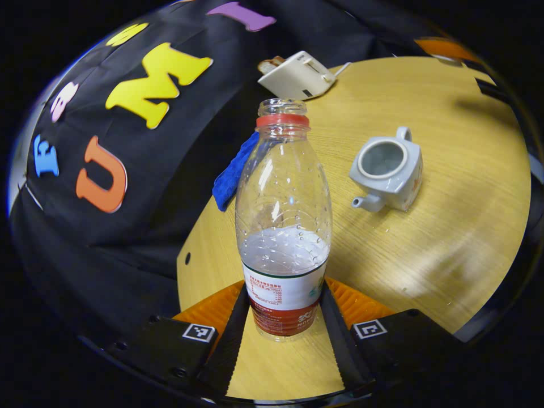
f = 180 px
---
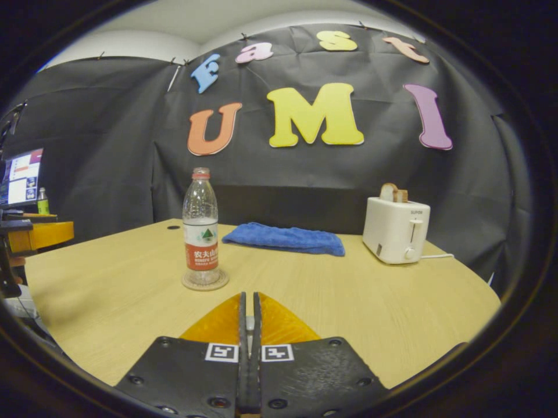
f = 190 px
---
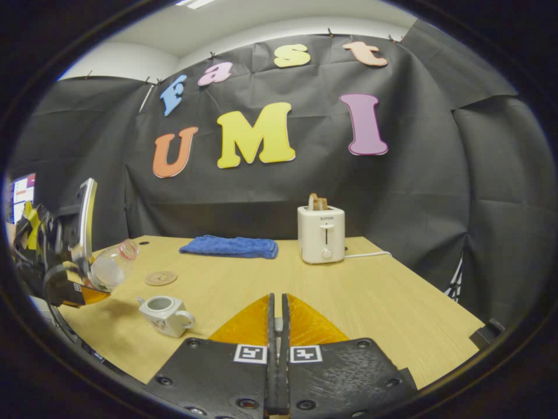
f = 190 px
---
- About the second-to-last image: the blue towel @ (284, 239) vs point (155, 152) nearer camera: the blue towel @ (284, 239)
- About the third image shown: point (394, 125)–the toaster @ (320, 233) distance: 22.5 inches
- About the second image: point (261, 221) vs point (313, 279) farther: point (261, 221)
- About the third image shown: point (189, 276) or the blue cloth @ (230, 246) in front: point (189, 276)
